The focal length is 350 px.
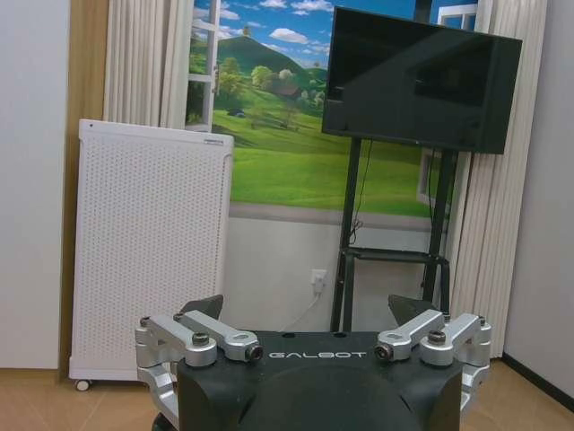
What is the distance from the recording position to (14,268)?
53.13 inches

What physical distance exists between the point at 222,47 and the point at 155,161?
0.839 meters

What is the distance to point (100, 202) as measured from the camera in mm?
1328

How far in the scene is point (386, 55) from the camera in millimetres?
1639

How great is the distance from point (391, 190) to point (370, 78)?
0.641 meters

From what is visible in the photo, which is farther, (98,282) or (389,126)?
(389,126)

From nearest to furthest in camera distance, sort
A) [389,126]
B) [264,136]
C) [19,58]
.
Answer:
1. [19,58]
2. [389,126]
3. [264,136]

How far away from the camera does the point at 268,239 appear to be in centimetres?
196.1

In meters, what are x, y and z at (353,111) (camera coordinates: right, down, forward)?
(0.310, -0.515, 1.661)

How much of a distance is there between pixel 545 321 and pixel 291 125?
165.6 centimetres

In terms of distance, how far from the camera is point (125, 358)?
1.412 metres

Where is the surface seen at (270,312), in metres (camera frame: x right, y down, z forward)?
(-0.099, 0.514, 2.014)

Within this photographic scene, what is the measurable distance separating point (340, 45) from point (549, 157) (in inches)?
48.65

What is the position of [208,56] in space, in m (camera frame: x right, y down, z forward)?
(-0.408, -0.849, 1.811)

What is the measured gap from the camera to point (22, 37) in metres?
1.265

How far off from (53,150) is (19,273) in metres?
0.492

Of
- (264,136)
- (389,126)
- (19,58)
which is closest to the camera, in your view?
(19,58)

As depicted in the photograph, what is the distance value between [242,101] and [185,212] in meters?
0.785

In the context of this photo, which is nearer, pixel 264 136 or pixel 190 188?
pixel 190 188

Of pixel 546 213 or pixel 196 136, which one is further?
pixel 546 213

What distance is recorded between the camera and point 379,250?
6.430ft

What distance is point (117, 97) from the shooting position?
1638 mm

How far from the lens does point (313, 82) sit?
1.884 m
